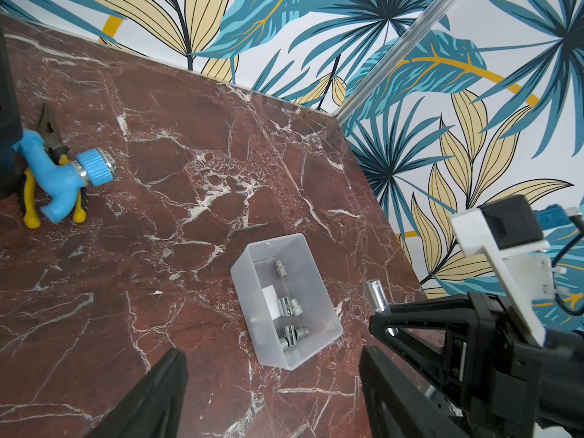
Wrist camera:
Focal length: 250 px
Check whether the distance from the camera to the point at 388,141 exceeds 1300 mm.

No.

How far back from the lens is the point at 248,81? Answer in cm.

Roughly 62.2 cm from the viewpoint.

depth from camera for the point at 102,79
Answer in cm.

Depth: 36.2 cm.

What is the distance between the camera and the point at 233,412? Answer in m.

Depth: 0.282 m.

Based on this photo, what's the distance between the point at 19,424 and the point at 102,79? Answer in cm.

About 41.3 cm.

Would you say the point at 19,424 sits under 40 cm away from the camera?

Yes.

